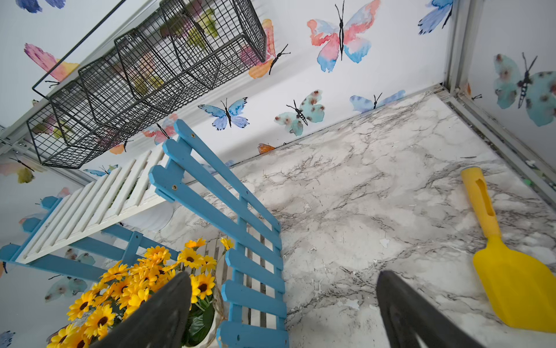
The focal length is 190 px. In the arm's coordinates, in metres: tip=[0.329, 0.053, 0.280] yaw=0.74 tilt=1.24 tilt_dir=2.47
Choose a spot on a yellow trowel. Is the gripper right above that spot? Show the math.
Yellow trowel: at (505, 286)
Where the gripper would land: (362, 338)
Offset right in the picture ≈ 0.178 m
Offset up in the picture ≈ 0.039 m
Picture right, in the arm's axes = (cos(yaw), sin(yaw)) = (cos(0.74), sin(0.74)) = (0.738, 0.674)
Picture up, in the arm's axes = (-sin(yaw), cos(yaw)) = (-0.674, 0.738)
Move = offset right × picture right + offset up × picture up = 0.178 × (0.738, 0.674) + 0.039 × (-0.674, 0.738) = (0.105, 0.149) m
Goal = tip + move = (0.329, 0.053) + (0.105, 0.149) = (0.434, 0.202) m
Distance to move = √(0.105² + 0.149²) = 0.182 m
Lined up (within 0.02 m)? 0.182 ≥ 0.02, so no
